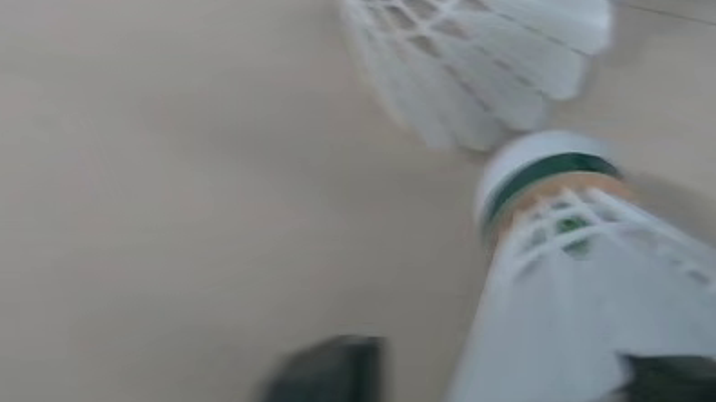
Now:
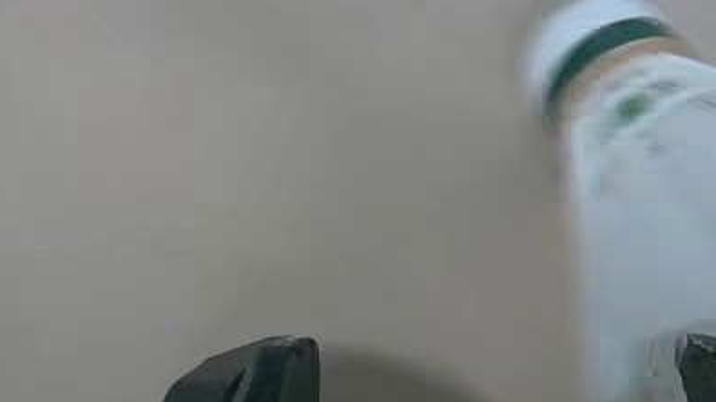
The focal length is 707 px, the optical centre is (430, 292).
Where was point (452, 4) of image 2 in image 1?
out of view
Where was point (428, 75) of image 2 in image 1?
out of view
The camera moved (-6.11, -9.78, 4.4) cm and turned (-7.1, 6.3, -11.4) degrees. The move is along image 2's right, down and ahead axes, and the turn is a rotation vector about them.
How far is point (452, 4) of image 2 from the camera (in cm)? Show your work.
Match in image 1: out of view, so can't triangulate
Depth by eye ~ 13.0 cm
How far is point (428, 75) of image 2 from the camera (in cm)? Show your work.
Match in image 1: out of view, so can't triangulate
Depth by eye ~ 12.3 cm
